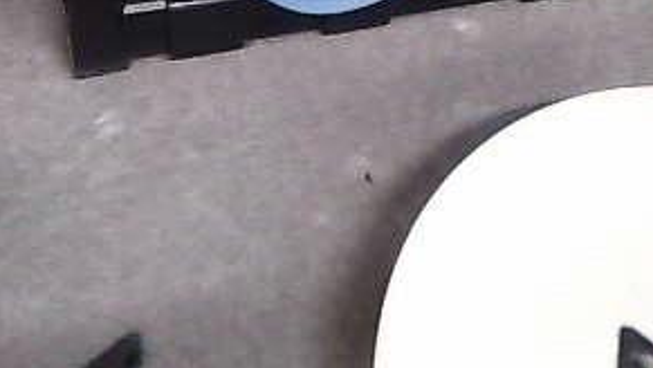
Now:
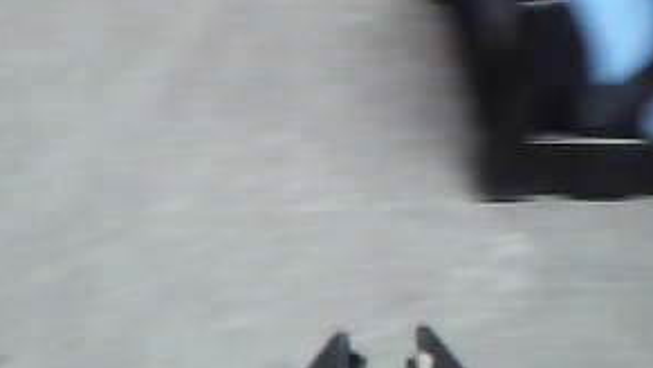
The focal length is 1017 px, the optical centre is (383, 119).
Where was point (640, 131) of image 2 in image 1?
out of view
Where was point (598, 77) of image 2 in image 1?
out of view
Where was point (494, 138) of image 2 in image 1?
[68, 21]
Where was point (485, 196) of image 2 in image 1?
[79, 72]
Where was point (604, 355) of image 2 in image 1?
[201, 236]
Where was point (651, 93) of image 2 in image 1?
out of view
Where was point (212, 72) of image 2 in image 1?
out of view
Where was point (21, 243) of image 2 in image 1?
out of view
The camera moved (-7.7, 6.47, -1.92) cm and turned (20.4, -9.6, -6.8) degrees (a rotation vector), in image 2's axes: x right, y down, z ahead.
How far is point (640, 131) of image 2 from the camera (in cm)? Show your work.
Match in image 1: out of view, so can't triangulate
Depth ≈ 32.5 cm
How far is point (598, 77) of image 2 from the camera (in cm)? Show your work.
Match in image 1: out of view, so can't triangulate
Depth ≈ 33.9 cm
